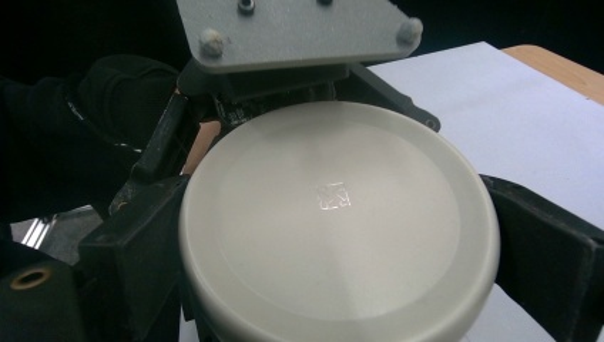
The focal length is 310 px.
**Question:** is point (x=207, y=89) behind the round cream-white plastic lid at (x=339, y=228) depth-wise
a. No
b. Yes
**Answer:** b.

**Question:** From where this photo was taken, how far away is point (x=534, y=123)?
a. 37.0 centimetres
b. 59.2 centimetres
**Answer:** a.

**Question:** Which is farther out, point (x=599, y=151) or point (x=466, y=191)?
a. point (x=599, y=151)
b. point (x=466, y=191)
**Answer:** a.

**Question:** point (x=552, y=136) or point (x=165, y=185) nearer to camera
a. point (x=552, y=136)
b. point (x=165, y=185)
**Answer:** b.

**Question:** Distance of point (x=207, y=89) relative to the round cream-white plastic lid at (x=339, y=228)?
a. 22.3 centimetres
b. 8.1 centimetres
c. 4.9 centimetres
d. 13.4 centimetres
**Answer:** b.

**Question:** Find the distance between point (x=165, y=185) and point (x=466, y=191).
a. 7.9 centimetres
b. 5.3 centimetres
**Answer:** a.

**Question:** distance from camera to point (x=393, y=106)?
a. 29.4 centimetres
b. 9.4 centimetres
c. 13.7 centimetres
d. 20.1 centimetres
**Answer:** c.

